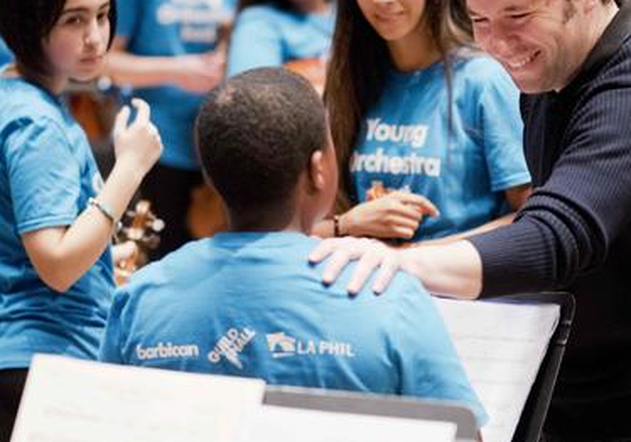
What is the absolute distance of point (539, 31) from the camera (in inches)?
184

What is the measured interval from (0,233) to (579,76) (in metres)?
1.37

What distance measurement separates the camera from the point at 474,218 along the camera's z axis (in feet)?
20.6

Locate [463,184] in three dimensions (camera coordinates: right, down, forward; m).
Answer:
(0.27, -0.07, 6.29)

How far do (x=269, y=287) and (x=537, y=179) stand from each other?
4.01ft

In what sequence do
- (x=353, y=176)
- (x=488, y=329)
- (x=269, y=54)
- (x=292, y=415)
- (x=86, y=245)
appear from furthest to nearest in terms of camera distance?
1. (x=269, y=54)
2. (x=353, y=176)
3. (x=86, y=245)
4. (x=488, y=329)
5. (x=292, y=415)

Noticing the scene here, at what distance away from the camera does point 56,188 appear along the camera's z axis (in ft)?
18.3

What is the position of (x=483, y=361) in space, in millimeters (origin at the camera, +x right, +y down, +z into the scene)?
(215, 180, 4393)

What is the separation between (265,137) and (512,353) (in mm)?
547

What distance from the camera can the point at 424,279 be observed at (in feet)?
13.8

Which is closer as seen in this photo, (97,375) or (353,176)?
(97,375)

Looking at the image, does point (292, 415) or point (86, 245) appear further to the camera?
point (86, 245)

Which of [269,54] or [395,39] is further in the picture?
[269,54]

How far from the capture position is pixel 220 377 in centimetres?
363

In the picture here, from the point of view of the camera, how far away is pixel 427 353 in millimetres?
3861

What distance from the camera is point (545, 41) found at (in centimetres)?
468

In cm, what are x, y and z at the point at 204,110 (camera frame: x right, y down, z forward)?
(-13, -13, 407)

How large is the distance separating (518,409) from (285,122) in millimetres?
583

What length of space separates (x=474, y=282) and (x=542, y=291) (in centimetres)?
18

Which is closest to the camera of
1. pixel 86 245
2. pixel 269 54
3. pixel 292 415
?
pixel 292 415

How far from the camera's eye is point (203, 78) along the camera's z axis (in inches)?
445

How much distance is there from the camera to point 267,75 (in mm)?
4125

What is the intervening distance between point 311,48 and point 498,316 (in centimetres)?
587
